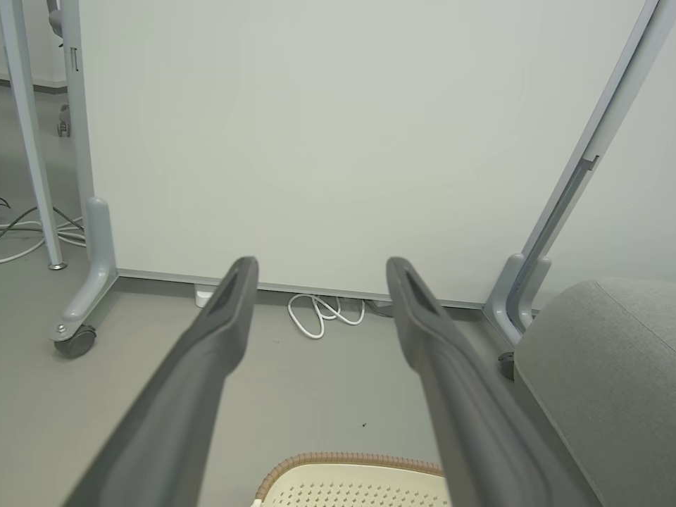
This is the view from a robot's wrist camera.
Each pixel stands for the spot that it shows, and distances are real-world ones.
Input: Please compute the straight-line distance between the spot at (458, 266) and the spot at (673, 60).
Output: Around 59 cm
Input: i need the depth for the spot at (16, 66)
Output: Around 61 cm
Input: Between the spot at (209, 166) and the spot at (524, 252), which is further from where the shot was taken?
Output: The spot at (524, 252)
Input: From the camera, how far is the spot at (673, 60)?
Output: Around 63 cm
